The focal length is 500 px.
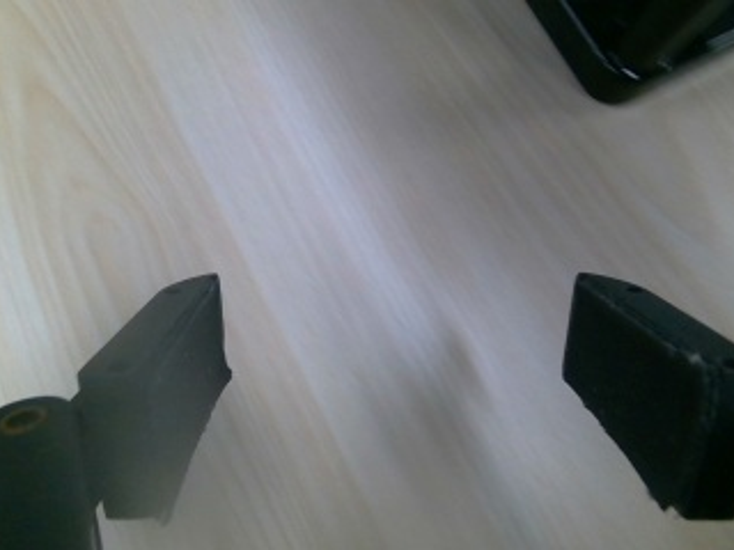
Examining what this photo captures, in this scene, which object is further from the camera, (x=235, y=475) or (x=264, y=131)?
(x=264, y=131)

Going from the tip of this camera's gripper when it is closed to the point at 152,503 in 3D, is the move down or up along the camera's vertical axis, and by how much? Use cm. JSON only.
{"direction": "down", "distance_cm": 2.6}

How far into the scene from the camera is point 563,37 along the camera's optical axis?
0.544 feet

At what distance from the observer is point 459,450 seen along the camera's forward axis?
0.140 meters

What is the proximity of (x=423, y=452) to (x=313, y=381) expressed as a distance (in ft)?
0.120

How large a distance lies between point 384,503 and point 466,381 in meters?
0.041

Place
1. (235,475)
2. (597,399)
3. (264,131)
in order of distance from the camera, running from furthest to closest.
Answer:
1. (264,131)
2. (235,475)
3. (597,399)

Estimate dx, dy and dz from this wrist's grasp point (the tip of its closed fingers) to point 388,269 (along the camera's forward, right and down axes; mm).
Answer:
(38, 1, -8)

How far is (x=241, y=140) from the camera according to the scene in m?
0.157

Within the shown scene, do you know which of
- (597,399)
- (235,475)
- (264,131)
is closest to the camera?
(597,399)

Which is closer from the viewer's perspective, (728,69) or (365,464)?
(365,464)

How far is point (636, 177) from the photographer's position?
161mm

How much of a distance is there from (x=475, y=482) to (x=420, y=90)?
121 mm

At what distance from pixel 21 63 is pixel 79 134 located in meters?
0.033

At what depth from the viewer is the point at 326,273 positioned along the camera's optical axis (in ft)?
0.489

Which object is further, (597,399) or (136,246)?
(136,246)

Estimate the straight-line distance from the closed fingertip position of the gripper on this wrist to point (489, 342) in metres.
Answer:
0.048

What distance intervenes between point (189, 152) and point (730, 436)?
14.9 centimetres

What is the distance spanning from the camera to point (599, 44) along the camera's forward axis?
0.157 m

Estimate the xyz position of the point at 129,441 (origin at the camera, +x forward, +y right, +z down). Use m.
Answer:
(0.066, -0.032, 0.023)

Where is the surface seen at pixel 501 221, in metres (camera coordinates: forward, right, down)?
(0.155, 0.041, -0.017)

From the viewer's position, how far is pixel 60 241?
147mm

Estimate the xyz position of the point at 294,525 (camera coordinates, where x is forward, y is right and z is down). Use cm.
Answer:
(13.2, -1.9, 6.7)

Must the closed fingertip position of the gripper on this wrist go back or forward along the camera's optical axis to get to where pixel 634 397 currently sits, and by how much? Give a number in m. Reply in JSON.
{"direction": "back", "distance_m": 0.032}

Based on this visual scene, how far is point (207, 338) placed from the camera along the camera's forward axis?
90 mm

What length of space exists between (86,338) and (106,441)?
8.8 cm

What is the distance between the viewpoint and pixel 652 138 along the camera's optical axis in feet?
0.539
